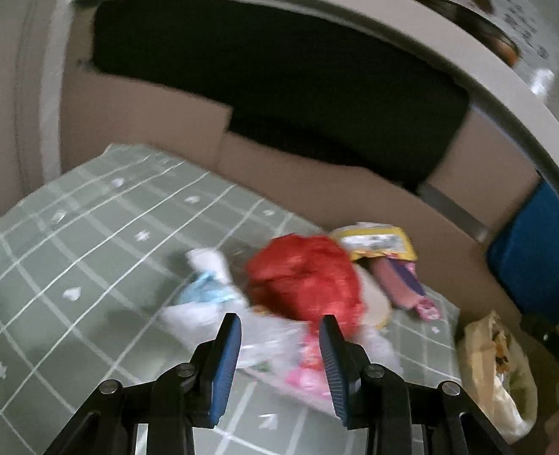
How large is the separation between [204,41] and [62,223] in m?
0.293

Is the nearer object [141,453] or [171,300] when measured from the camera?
[141,453]

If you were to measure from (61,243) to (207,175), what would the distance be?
235mm

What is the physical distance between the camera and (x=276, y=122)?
1.077 feet

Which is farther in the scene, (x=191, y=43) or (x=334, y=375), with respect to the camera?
(x=191, y=43)

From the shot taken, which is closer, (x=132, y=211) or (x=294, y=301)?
(x=294, y=301)

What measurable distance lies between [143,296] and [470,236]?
1.424 ft

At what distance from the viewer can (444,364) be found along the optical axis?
0.252 meters

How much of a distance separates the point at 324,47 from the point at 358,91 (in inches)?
2.72

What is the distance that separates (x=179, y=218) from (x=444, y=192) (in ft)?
1.134

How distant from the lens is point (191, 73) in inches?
12.77

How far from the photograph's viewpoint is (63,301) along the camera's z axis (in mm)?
152

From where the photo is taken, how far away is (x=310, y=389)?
0.521ft

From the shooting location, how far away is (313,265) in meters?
0.215

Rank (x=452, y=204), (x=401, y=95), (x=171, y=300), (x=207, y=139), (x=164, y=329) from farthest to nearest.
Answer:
(x=207, y=139) → (x=452, y=204) → (x=401, y=95) → (x=171, y=300) → (x=164, y=329)

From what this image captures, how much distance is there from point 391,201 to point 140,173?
0.352m

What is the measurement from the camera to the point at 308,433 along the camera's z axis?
149mm

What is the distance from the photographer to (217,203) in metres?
0.335

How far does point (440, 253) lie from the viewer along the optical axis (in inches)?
13.83

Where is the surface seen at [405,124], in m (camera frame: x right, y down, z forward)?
(0.150, -0.127, 0.273)

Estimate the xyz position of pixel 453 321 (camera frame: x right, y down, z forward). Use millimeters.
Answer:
(295, 150, 350)

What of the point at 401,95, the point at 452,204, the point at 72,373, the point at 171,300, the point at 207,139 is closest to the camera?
the point at 72,373

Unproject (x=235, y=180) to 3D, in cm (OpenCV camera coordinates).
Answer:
(-6.8, -7.4, 39.9)
